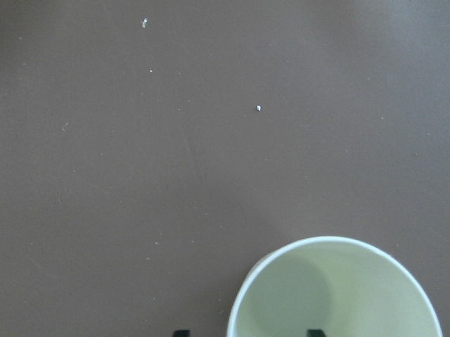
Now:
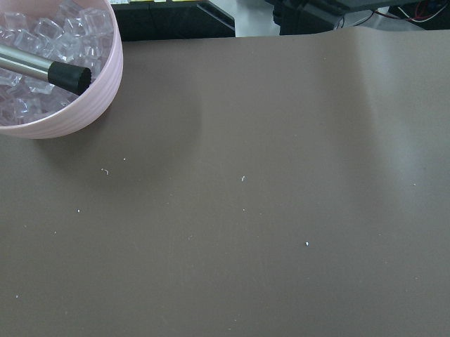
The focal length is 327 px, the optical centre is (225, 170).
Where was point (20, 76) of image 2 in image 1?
out of view
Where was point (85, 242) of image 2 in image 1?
out of view
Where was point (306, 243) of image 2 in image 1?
[258, 108]
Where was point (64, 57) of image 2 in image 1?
out of view
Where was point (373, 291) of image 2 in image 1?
[368, 163]
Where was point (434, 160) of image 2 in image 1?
out of view
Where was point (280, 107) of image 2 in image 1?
out of view
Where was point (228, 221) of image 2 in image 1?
[127, 92]
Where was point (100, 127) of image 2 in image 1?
out of view
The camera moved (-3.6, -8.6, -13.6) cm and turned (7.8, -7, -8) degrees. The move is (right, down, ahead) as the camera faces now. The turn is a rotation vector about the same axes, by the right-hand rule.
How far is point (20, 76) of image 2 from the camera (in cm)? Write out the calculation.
In image 1: out of view, so can't triangulate
Depth by eye ~ 37.7 cm
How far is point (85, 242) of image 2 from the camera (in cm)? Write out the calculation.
In image 1: out of view, so can't triangulate
Depth by eye ~ 37.2 cm
